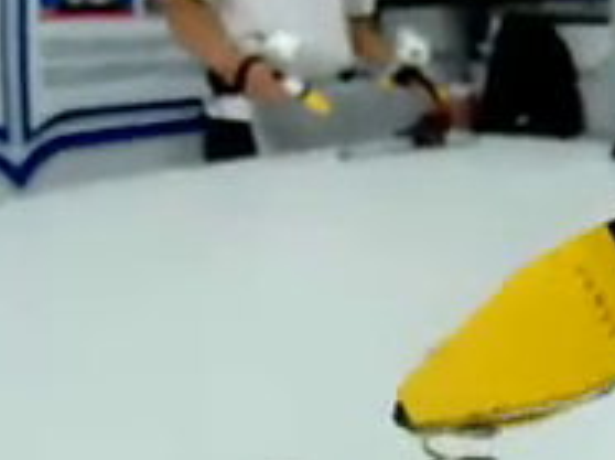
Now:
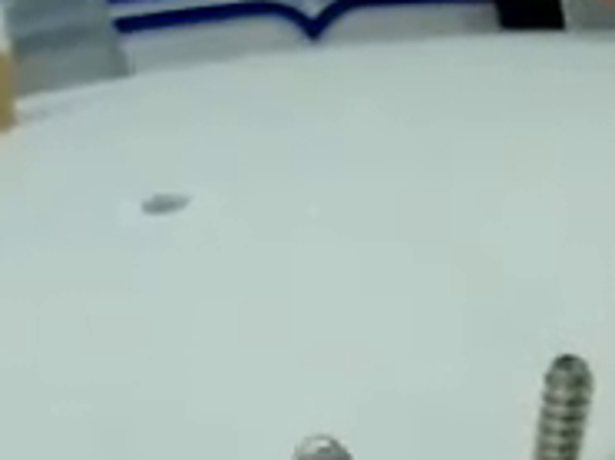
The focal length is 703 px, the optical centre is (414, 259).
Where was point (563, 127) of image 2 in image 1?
[223, 270]
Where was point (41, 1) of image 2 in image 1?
out of view
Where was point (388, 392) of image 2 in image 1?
out of view
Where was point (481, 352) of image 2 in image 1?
out of view
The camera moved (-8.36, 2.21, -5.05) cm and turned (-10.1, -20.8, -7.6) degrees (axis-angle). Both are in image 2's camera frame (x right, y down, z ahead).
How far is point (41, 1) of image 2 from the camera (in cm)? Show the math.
In image 1: out of view, so can't triangulate
Depth ≈ 152.3 cm
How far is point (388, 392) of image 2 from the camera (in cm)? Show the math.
In image 1: out of view, so can't triangulate
Depth ≈ 29.3 cm
